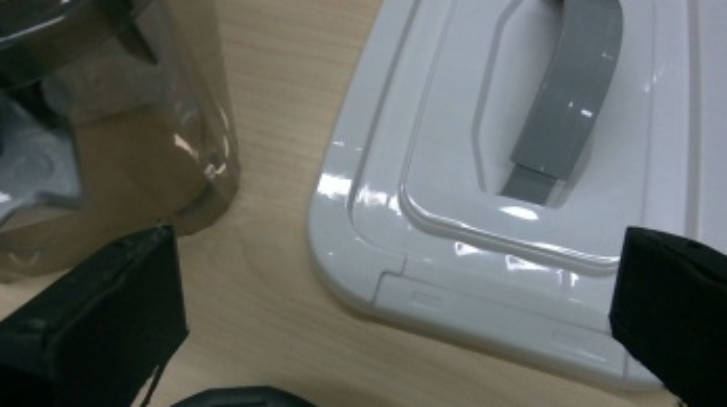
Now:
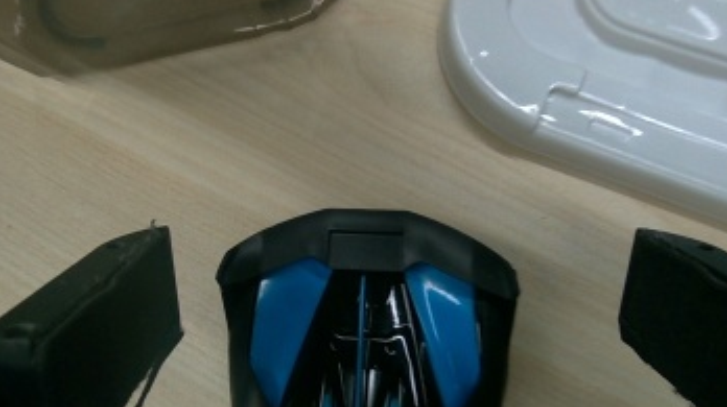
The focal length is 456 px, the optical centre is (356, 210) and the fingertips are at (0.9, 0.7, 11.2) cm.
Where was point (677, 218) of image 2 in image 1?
[486, 358]
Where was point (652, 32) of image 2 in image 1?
[451, 224]
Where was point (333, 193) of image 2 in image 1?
[228, 363]
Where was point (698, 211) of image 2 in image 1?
[500, 352]
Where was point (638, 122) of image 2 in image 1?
[446, 290]
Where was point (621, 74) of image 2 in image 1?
[433, 254]
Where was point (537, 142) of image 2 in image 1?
[379, 311]
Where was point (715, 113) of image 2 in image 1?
[501, 279]
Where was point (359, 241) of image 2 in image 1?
out of view
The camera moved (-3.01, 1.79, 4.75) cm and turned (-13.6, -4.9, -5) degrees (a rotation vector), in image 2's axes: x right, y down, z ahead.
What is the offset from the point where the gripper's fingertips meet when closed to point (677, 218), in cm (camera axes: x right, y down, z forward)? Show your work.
Same point in image 1: (486, 358)
Lens distortion: small
Corrected for the turn = (486, 358) rotated by (13.6, 4.9, 5) degrees = (513, 259)
Disparity in x = 513 - 677 = -164 px
Pixels from centre = 513 - 356 = 157 px
Depth = (focal length × move right - pixels from centre × move ahead) / disparity = (456 × (-3.01) - 157 × 4.75) / (-164) = (-1372.56 - 745.75) / (-164) = -2118.31 / (-164) = 12.9 cm
Right of the camera = (x - centre x) × depth / focal length = (677 - 356) × 12.9 / 456 = 9.1 cm
Down from the camera = (y - centre y) × depth / focal length = (218 - 210) × 12.9 / 456 = 0.2 cm
From the fingertips = (right, down, depth) - fingertips = (9.1, 0.2, 12.9) - (0.9, 0.7, 11.2) = (8.2, -0.5, 1.7) cm
Between the fingers? no
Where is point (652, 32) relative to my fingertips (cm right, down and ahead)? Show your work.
Same point in image 1: (451, 224)
Lens distortion: small
Corrected for the turn = (451, 224) rotated by (13.6, 4.9, 5) degrees = (498, 124)
Disparity in x = 498 - 652 = -154 px
Pixels from centre = 498 - 356 = 142 px
Depth = (focal length × move right - pixels from centre × move ahead) / disparity = (456 × (-3.01) - 142 × 4.75) / (-154) = (-1372.56 - 674.5) / (-154) = -2047.06 / (-154) = 13.3 cm
Right of the camera = (x - centre x) × depth / focal length = (652 - 356) × 13.3 / 456 = 8.6 cm
Down from the camera = (y - centre y) × depth / focal length = (32 - 210) × 13.3 / 456 = -5.2 cm
From the fingertips = (right, down, depth) - fingertips = (8.6, -5.2, 13.3) - (0.9, 0.7, 11.2) = (7.7, -5.9, 2.1) cm
Between the fingers? no
